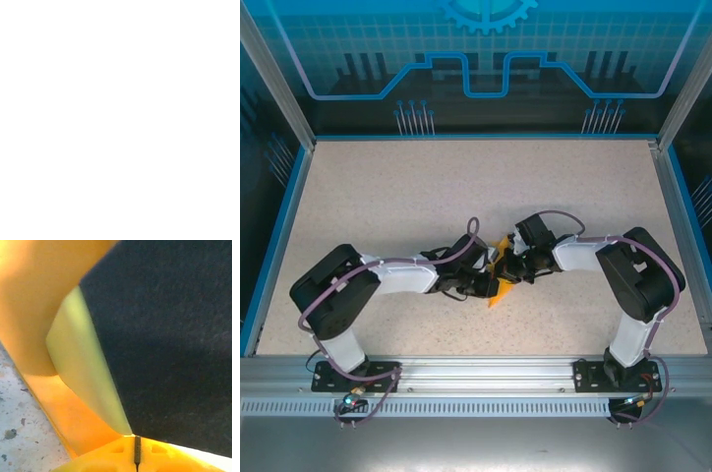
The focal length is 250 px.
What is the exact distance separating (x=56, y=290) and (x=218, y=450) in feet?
0.229

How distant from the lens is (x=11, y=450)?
0.083m

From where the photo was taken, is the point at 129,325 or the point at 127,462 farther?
the point at 127,462

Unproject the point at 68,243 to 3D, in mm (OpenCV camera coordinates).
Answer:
(-16, -39, 87)

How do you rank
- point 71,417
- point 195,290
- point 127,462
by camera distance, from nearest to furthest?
point 195,290, point 127,462, point 71,417

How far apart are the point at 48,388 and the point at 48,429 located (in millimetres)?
15

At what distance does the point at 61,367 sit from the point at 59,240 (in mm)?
43

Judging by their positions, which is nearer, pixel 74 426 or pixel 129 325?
pixel 129 325

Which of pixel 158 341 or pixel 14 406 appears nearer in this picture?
pixel 158 341

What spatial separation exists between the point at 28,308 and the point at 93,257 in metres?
0.031

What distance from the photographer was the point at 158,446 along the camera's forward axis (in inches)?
3.12

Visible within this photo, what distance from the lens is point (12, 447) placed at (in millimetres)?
83

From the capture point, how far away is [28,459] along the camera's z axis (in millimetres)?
86

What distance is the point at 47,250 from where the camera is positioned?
0.274 ft

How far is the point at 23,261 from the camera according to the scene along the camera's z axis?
8.0cm

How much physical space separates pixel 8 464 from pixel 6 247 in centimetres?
7.0

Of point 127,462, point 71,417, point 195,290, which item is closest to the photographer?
point 195,290

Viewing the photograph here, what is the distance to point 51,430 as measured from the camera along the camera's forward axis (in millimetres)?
89

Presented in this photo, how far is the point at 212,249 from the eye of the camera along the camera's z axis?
3.6cm

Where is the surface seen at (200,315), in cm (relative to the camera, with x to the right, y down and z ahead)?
(1.4, -0.7, 4.0)

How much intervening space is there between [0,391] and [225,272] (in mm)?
73

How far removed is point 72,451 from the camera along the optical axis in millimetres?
92

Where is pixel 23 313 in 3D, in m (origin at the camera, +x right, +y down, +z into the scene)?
(-0.030, -0.014, 0.081)
